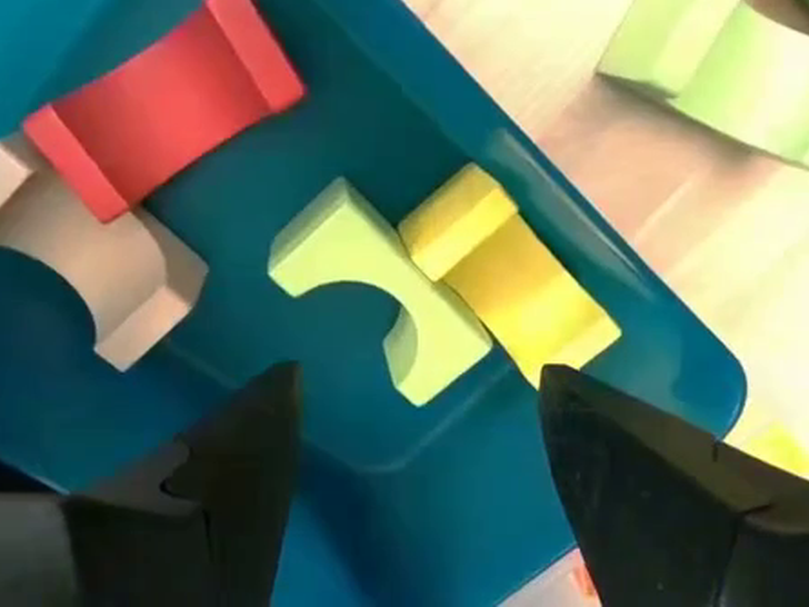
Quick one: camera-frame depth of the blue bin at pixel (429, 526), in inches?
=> 8
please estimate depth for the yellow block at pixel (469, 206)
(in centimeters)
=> 15
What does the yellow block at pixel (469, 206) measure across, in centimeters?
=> 3
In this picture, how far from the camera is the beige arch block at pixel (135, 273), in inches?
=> 6
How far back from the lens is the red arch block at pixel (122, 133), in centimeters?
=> 14
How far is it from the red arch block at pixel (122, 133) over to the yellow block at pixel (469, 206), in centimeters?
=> 9
